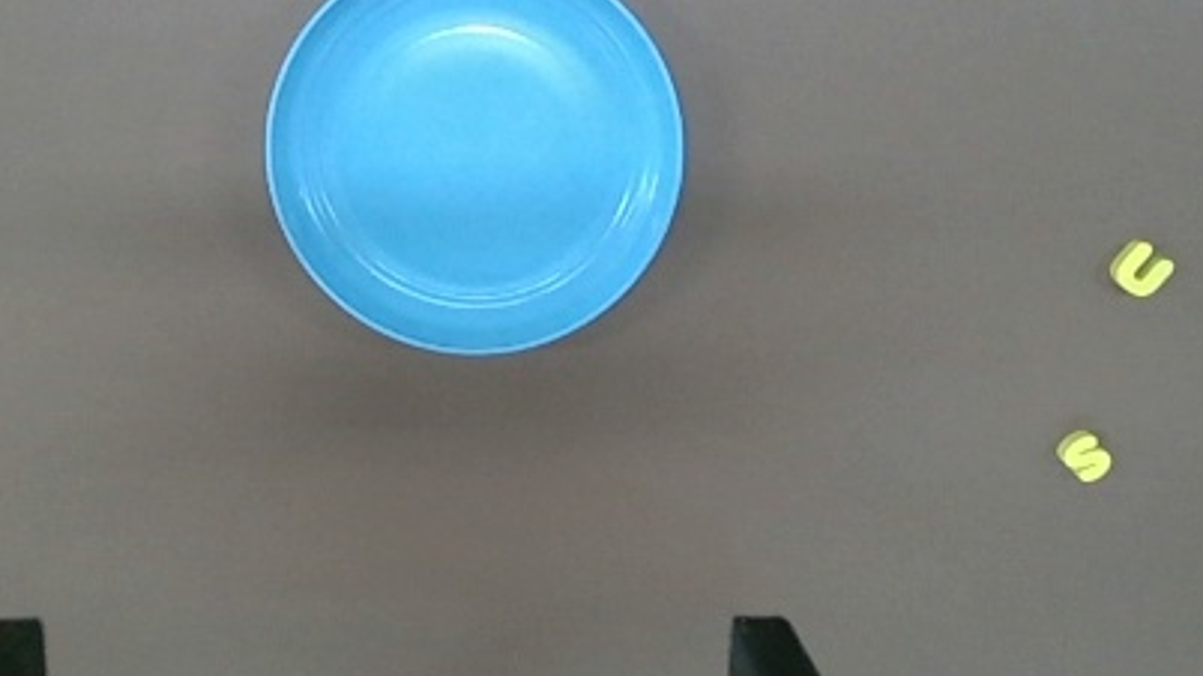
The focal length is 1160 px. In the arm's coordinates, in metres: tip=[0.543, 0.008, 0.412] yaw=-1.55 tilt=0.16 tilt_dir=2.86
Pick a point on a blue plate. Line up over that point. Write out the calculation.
Blue plate: at (471, 109)
Spot straight below the gripper: (482, 131)
Gap right in the image ≈ -0.006 m
Gap up in the image ≈ 0.011 m
Image right, in the arm's axes = (cos(yaw), sin(yaw)) = (cos(-1.55), sin(-1.55)) = (0.021, -1.000)
Image up, in the arm's axes = (-sin(yaw), cos(yaw)) = (1.000, 0.021)
Move = gap right × image right + gap up × image up = -0.006 × (0.021, -1.000) + 0.011 × (1.000, 0.021) = (0.011, 0.006) m
New position = tip + move = (0.543, 0.008) + (0.011, 0.006) = (0.554, 0.014) m
Length of the move = √(0.011² + 0.006²) = 0.013 m
Lined up to begin with (within 0.02 m)? 0.013 < 0.02, so yes
